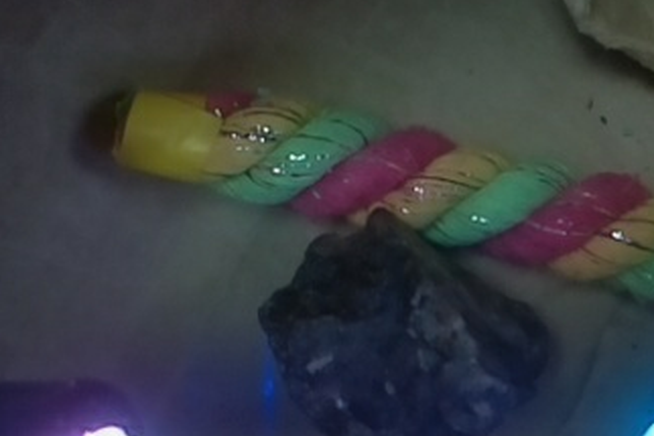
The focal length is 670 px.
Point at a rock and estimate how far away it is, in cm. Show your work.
Location: (401, 353)
Edges: (311, 243), (484, 434)
Size in pixels = sqrt((484 - 311)^2 + (434 - 243)^2) = 258 px
Actual size ≈ 3.7 cm
Depth = focal length * actual size / size in pixels = 670 * 3.7 / 258 = 9.6 cm
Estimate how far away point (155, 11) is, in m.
0.101
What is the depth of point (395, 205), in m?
0.104
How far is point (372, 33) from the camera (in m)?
0.123
